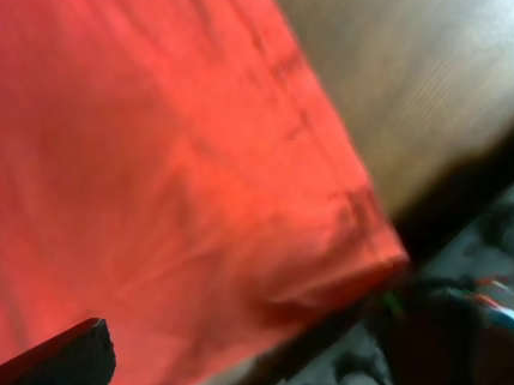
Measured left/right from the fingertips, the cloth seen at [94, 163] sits ten centimetres to the left.
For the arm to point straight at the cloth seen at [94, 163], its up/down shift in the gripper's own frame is one centimetre up.
